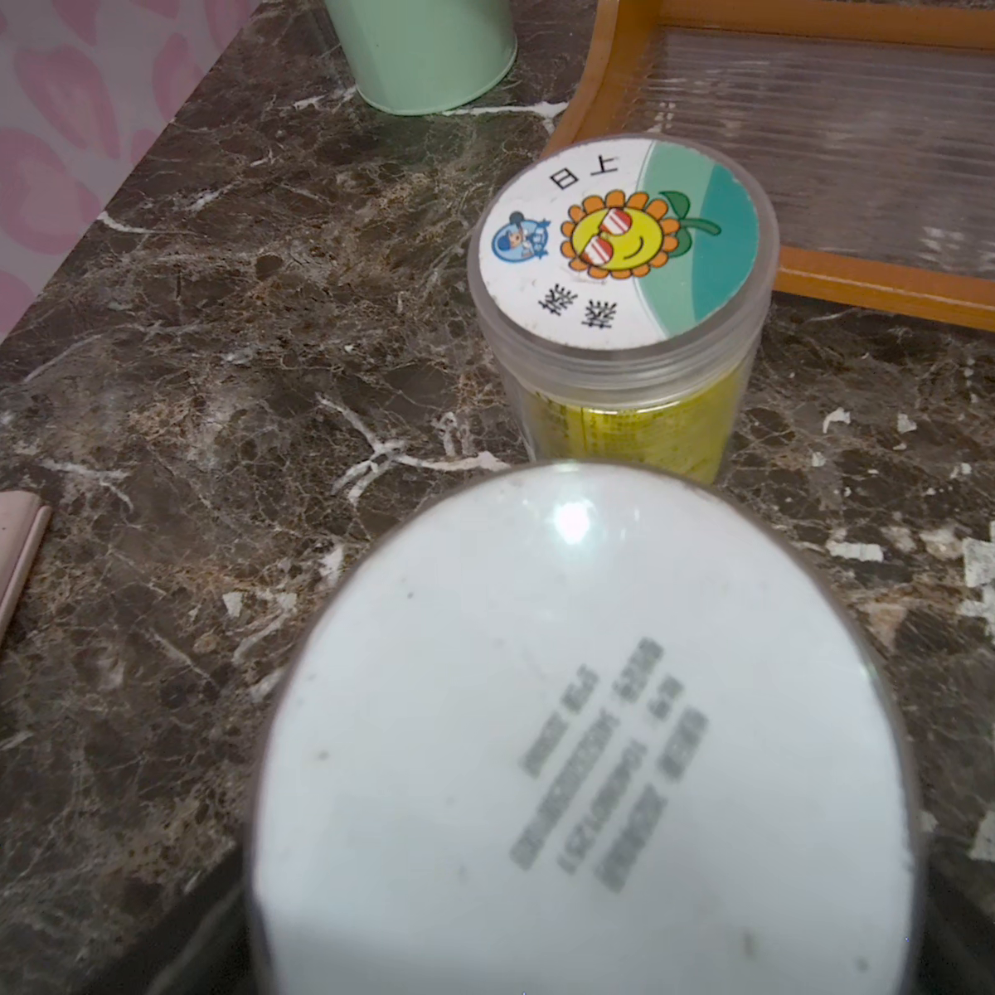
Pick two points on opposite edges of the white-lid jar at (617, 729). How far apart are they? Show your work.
True span ≈ 7.6 cm
Edge pixels: (270, 729), (903, 729)
Apparent span = 903 - 270 = 633 px
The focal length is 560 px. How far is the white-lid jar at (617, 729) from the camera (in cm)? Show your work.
Depth = focal length × true span / apparent span = 560 × 7.6 / 633 = 6.7 cm
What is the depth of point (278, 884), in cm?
6.2
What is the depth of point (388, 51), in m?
0.304
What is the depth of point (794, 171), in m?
0.270
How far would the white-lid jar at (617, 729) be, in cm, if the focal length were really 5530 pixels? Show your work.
Depth = focal length × true span / apparent span = 5530 × 7.6 / 633 = 66.4 cm
